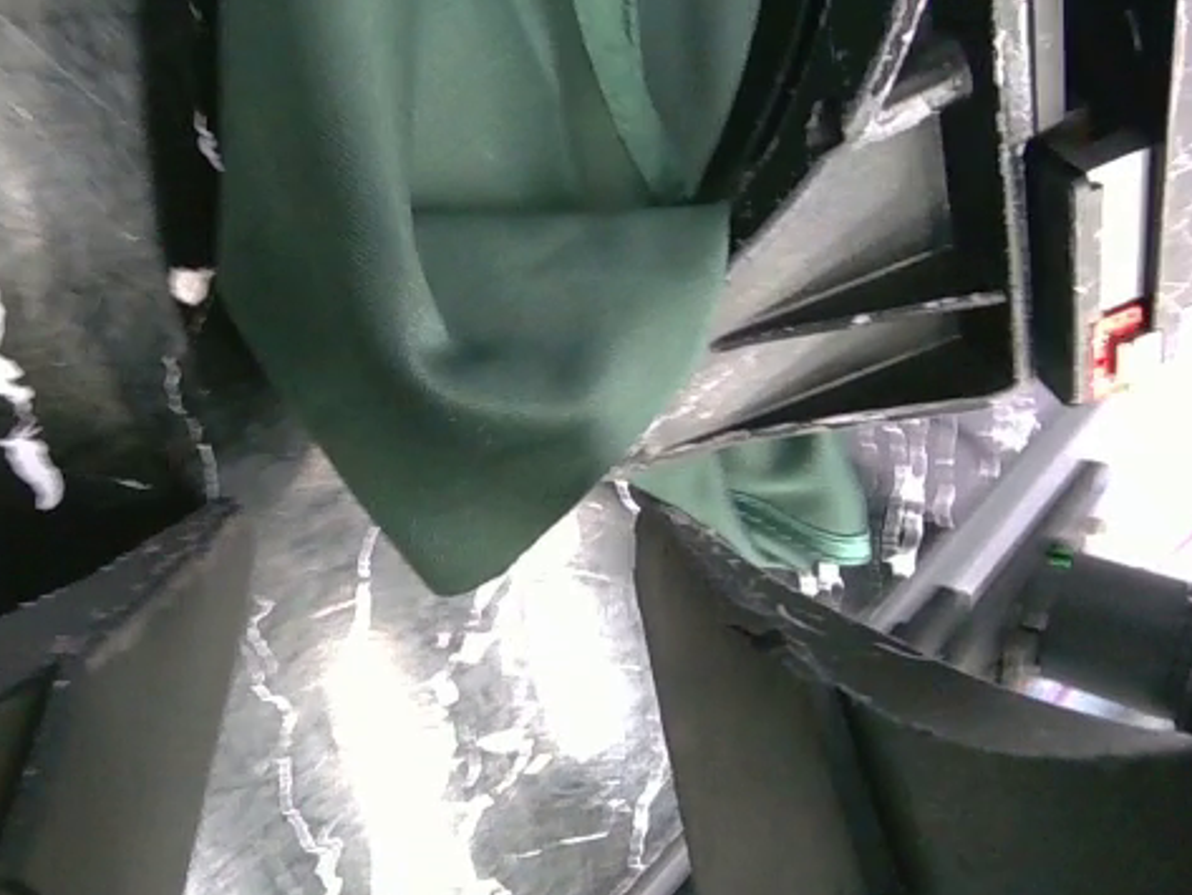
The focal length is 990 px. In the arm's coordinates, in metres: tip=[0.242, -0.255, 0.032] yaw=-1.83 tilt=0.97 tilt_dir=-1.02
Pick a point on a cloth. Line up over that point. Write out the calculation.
Cloth: pixel (480, 89)
Where the gripper would land: (439, 530)
Error right in the image: about 0.024 m
Error up in the image: about 0.066 m
Image right, in the arm's axes = (cos(yaw), sin(yaw)) = (cos(-1.83), sin(-1.83)) = (-0.256, -0.967)
Image up, in the arm's axes = (-sin(yaw), cos(yaw)) = (0.967, -0.256)
Move = error right * image right + error up * image up = 0.024 * (-0.256, -0.967) + 0.066 * (0.967, -0.256) = (0.058, -0.040) m
Goal = tip + move = (0.242, -0.255) + (0.058, -0.040) = (0.300, -0.295) m
Distance to move = sqrt(0.058^2 + (-0.040)^2) = 0.070 m
Lined up already (within 0.02 m)? 0.070 >= 0.02, so no
